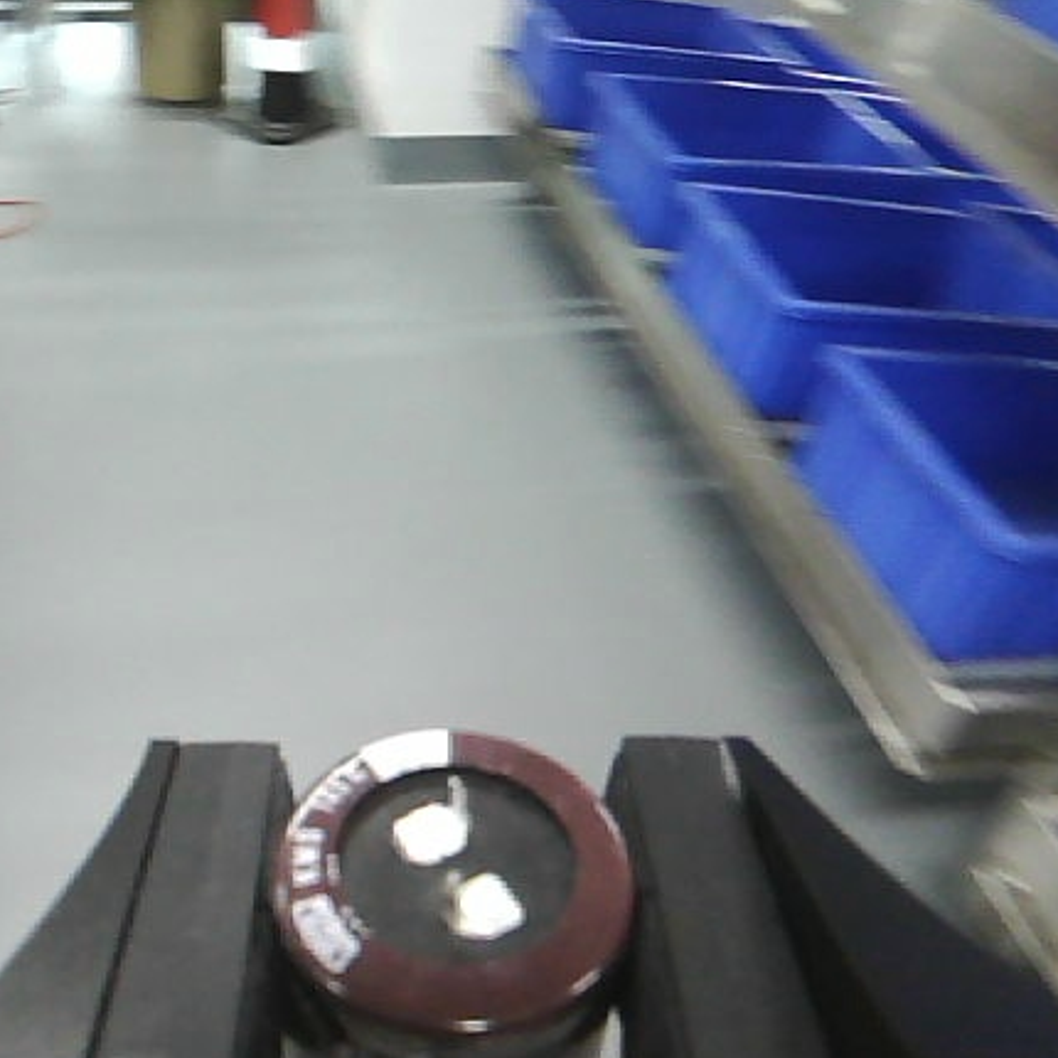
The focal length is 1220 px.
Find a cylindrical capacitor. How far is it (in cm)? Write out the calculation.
Pixel: (451, 872)
Edges: (281, 930), (628, 930)
Apparent size = 628 − 281 = 347 px
True size ≈ 3.0 cm
Depth = focal length × true size / apparent size = 1220 × 3.0 / 347 = 10.5 cm
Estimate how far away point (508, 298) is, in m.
2.340
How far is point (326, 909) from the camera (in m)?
0.105
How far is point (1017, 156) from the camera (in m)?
1.032
